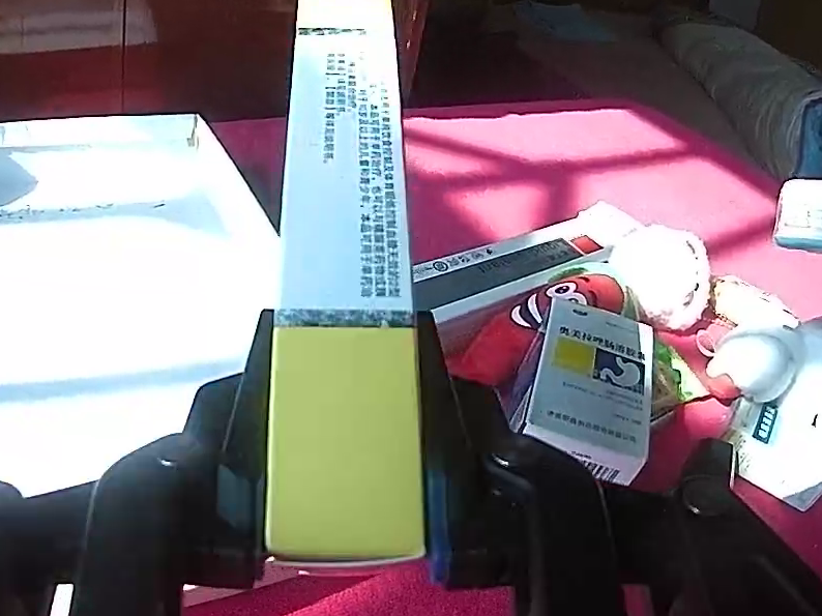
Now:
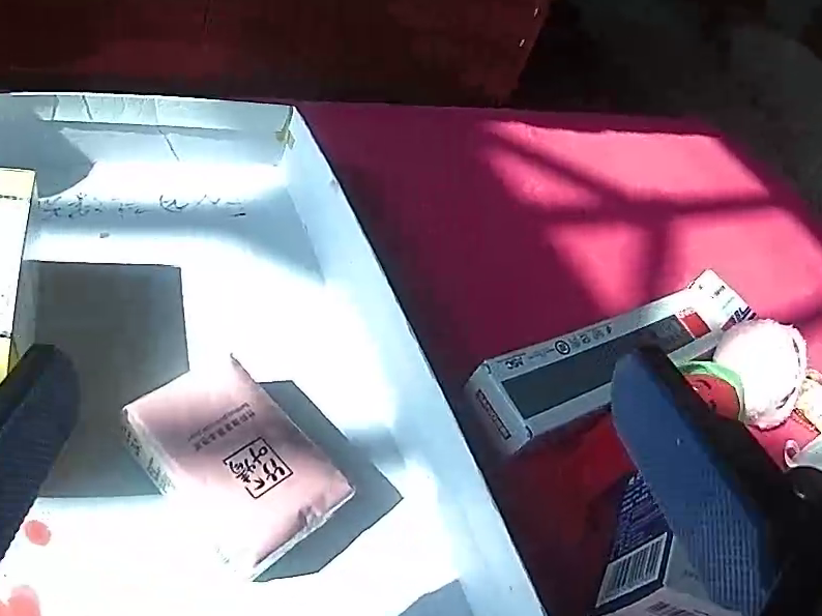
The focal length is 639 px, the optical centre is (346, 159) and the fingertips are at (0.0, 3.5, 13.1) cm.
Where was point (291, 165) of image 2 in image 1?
[201, 163]
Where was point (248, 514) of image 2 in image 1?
[152, 403]
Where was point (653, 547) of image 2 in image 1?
[529, 395]
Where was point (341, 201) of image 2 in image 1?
[241, 185]
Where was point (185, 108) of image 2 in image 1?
[109, 127]
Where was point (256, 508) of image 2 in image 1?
[160, 399]
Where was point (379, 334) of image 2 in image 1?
[274, 275]
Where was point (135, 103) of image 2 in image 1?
[68, 126]
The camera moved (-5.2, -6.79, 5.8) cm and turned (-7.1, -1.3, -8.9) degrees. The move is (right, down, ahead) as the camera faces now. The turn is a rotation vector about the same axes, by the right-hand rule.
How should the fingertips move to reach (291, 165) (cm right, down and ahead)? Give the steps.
Match in image 1: (201, 163)
Lens distortion: small
Without the rotation = (201, 163) rotated by (7.1, 1.3, 8.9) degrees = (222, 62)
Disparity in y = 62 - 165 = -103 px
Pixels from centre = 62 - 159 = -97 px
Depth = (focal length × move down - pixels from centre × move ahead) / disparity = (639 × (-6.79) - (-97) × 5.8) / (-103) = (-4338.81 - (-562.6)) / (-103) = -3776.21 / (-103) = 36.7 cm
Right of the camera = (x - centre x) × depth / focal length = (291 - 346) × 36.7 / 639 = -3.2 cm
Down from the camera = (y - centre y) × depth / focal length = (165 - 159) × 36.7 / 639 = 0.3 cm
From the fingertips = (right, down, depth) - fingertips = (-3.2, 0.3, 36.7) - (0.0, 3.5, 13.1) = (-3.2, -3.2, 23.6) cm
Would closing now pinch that exact spot? no
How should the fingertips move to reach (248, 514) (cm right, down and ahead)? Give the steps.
Match in image 1: (152, 403)
Lens distortion: too large to triangulate
Estimated depth ≈ 18.8 cm
Right of the camera ≈ -3.3 cm
Down from the camera ≈ 11.8 cm
From the fingertips = (right, down, depth) - fingertips = (-3.3, 11.8, 18.8) - (0.0, 3.5, 13.1) = (-3.3, 8.3, 5.7) cm
Would closing now pinch that exact spot? no
